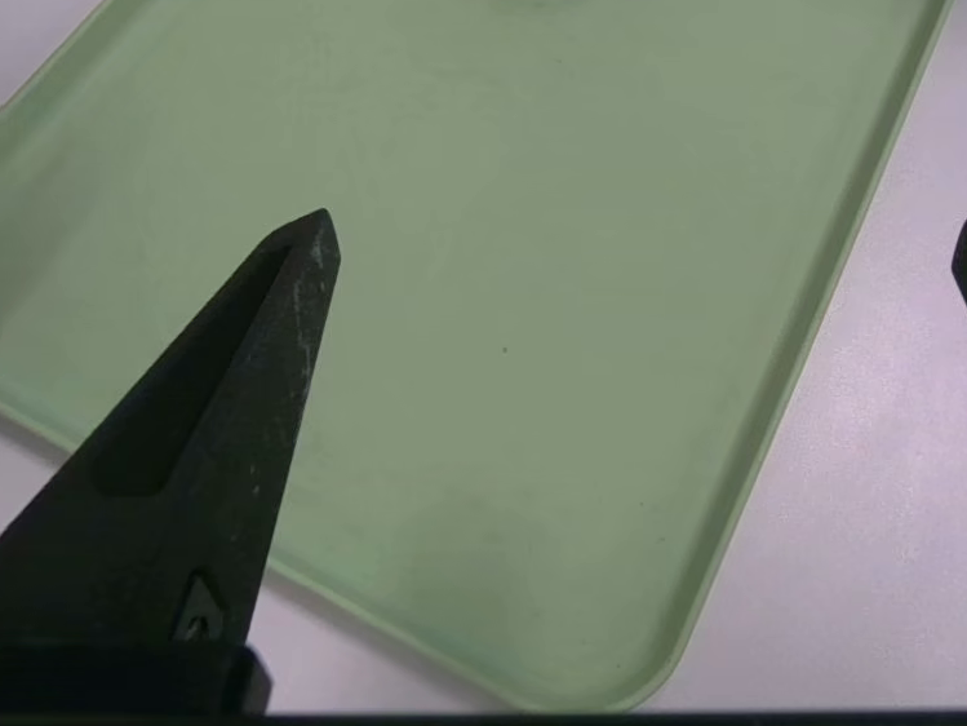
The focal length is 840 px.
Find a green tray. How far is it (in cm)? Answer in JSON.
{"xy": [584, 131], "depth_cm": 29.8}
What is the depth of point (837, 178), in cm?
30.1
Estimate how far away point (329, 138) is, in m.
0.288
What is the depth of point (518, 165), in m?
0.291
